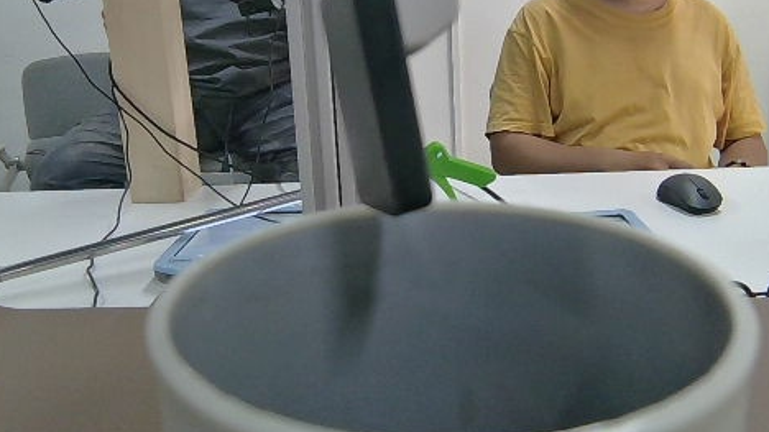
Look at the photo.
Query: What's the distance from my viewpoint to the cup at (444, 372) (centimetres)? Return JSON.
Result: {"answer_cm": 15.0}
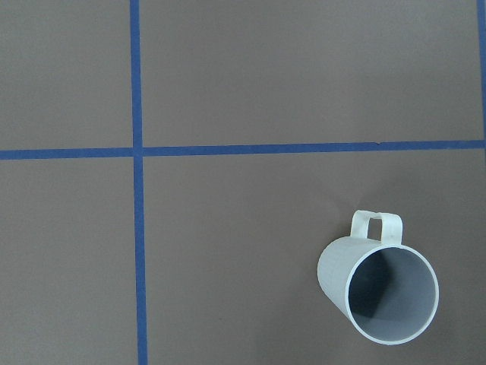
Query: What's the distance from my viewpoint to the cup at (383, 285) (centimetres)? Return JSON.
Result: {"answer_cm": 37.5}
